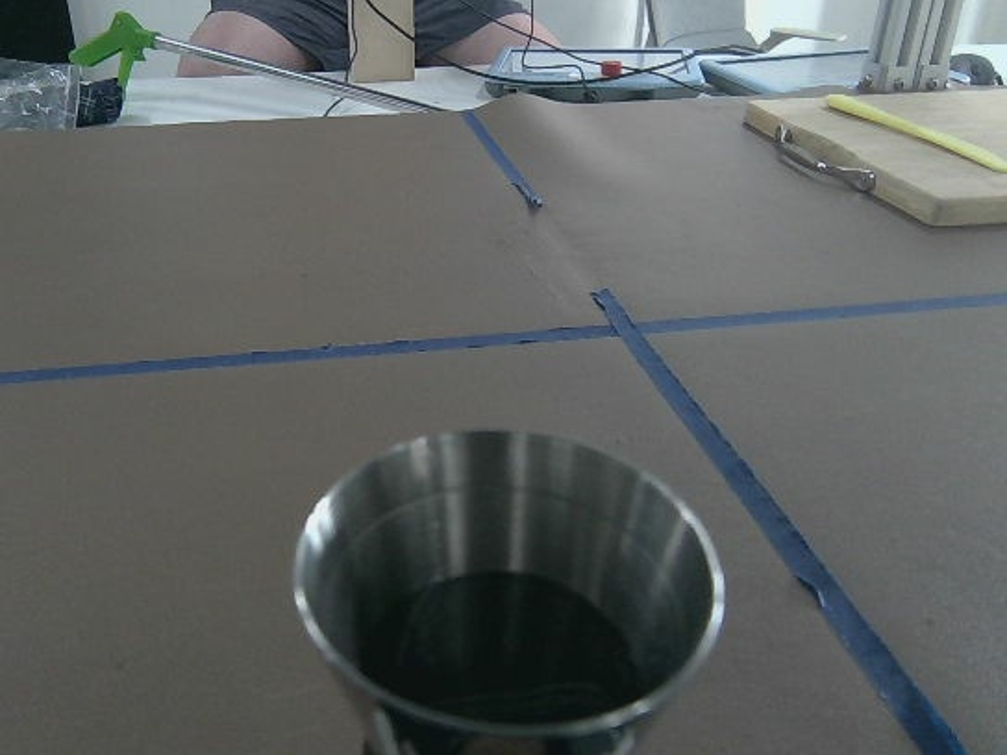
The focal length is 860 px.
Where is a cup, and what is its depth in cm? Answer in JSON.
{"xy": [511, 593], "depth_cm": 17.0}
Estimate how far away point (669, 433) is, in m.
0.317
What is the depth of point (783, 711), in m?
0.213
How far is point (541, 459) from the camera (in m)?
0.164
